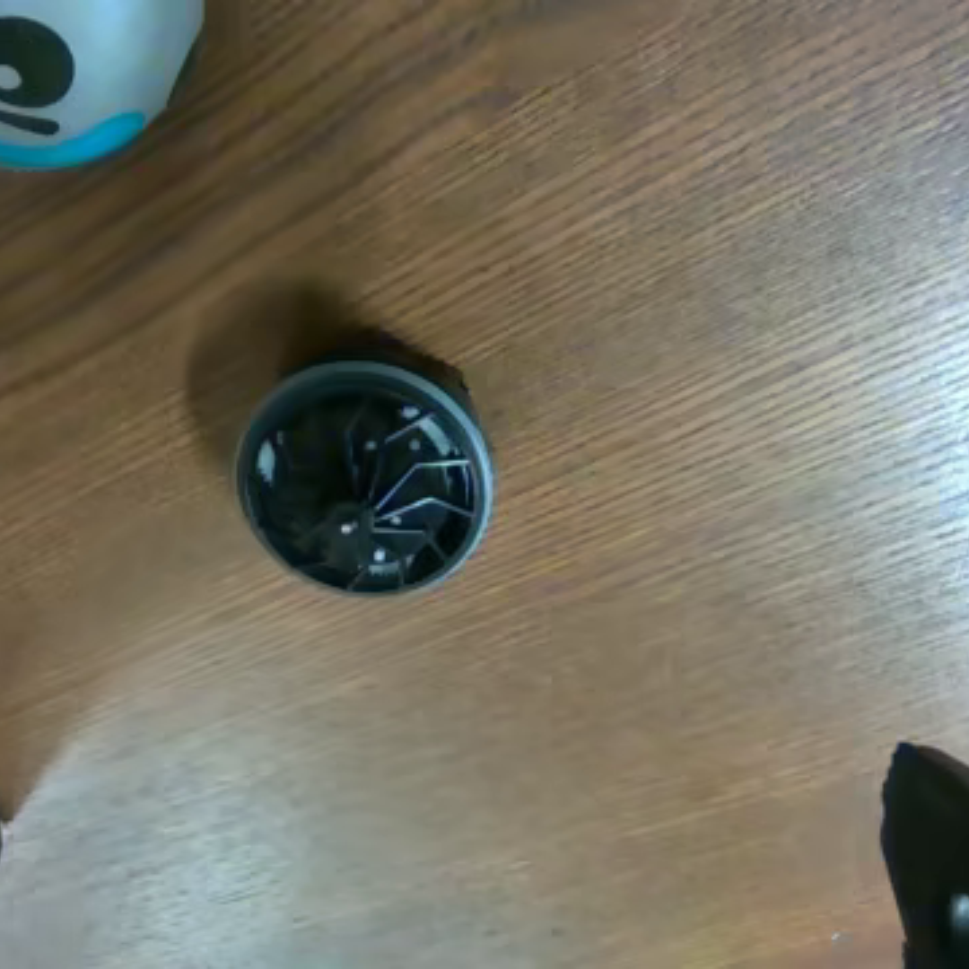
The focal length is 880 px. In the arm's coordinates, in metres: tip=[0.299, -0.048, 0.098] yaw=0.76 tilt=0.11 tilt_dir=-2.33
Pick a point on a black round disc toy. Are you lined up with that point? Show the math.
Black round disc toy: pixel (364, 469)
Going straight down, the gripper lands at: (465, 476)
Error right in the picture ≈ -0.021 m
Error up in the picture ≈ 0.002 m
Picture right, in the arm's axes = (cos(yaw), sin(yaw)) = (cos(0.76), sin(0.76)) = (0.725, 0.689)
Picture up, in the arm's axes = (-sin(yaw), cos(yaw)) = (-0.689, 0.725)
Move = error right × picture right + error up × picture up = -0.021 × (0.725, 0.689) + 0.002 × (-0.689, 0.725) = (-0.017, -0.013) m
Target = tip + move = (0.299, -0.048) + (-0.017, -0.013) = (0.282, -0.061) m
Distance to move = √((-0.017)² + (-0.013)²) = 0.021 m
Lined up (within 0.02 m)? 0.021 ≥ 0.02, so no
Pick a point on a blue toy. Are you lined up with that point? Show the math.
Blue toy: pixel (25, 82)
Going straight down, the gripper lands at: (465, 476)
Error right in the picture ≈ -0.062 m
Error up in the picture ≈ 0.071 m
Picture right, in the arm's axes = (cos(yaw), sin(yaw)) = (cos(0.76), sin(0.76)) = (0.725, 0.689)
Picture up, in the arm's axes = (-sin(yaw), cos(yaw)) = (-0.689, 0.725)
Move = error right × picture right + error up × picture up = -0.062 × (0.725, 0.689) + 0.071 × (-0.689, 0.725) = (-0.094, 0.009) m
Target = tip + move = (0.299, -0.048) + (-0.094, 0.009) = (0.205, -0.039) m
Distance to move = √((-0.094)² + 0.009²) = 0.094 m
Lined up (within 0.02 m)? 0.094 ≥ 0.02, so no
